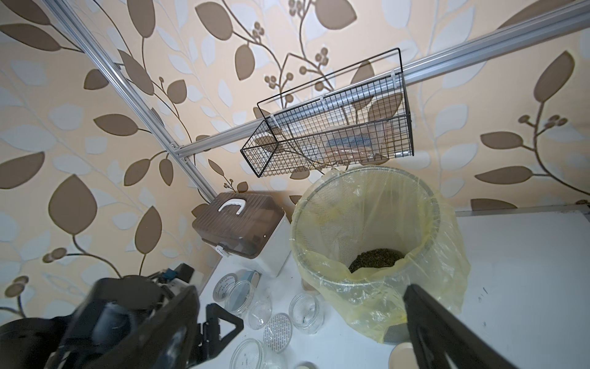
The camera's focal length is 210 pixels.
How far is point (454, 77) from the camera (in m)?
0.434
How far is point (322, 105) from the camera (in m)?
0.522
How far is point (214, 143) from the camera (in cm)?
75.2
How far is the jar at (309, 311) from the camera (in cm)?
57.3
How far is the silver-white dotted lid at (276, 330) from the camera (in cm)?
62.3
